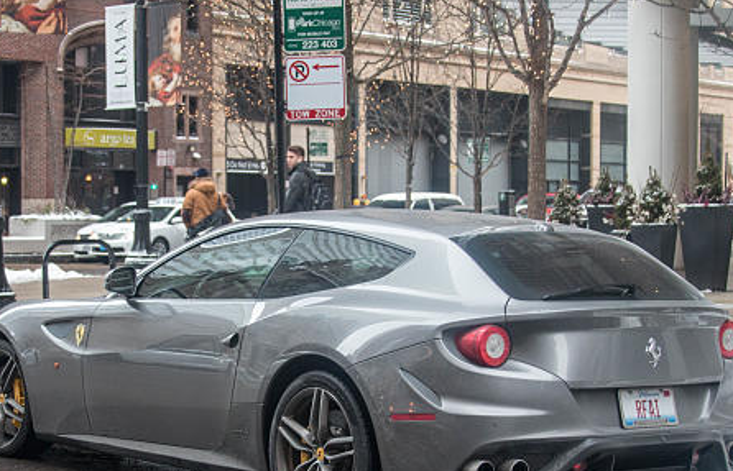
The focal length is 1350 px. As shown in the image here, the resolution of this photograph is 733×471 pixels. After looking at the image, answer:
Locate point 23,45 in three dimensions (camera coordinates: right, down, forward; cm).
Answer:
(-1318, -733, 5195)

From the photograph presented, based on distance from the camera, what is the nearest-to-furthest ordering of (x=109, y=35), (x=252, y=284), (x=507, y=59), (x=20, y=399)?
(x=252, y=284)
(x=20, y=399)
(x=507, y=59)
(x=109, y=35)

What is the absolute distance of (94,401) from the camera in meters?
7.21

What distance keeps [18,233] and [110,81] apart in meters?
15.0

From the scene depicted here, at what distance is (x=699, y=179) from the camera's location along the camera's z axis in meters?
19.4

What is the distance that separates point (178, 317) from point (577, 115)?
226 feet

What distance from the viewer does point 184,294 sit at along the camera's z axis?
6976 mm

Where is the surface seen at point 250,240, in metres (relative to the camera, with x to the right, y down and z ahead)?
(-0.59, 0.03, 6.92)

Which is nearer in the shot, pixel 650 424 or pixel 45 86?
pixel 650 424

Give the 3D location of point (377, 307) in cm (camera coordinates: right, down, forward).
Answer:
(5, 31, 590)

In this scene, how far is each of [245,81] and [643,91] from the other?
2265 centimetres

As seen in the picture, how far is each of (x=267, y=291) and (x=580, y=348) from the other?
1.66m

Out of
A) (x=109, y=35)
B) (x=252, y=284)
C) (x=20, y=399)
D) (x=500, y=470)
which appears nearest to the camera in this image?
(x=500, y=470)

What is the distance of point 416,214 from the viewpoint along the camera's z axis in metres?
6.73

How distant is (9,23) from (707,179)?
96.8 feet

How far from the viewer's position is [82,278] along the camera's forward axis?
2563 centimetres

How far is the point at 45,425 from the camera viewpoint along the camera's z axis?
758cm

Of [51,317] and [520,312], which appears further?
[51,317]

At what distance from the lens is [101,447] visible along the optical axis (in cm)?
721

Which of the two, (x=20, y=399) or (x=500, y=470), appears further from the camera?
(x=20, y=399)

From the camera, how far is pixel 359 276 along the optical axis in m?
6.19

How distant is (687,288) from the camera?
6284mm

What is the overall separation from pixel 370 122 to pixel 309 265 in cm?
5144
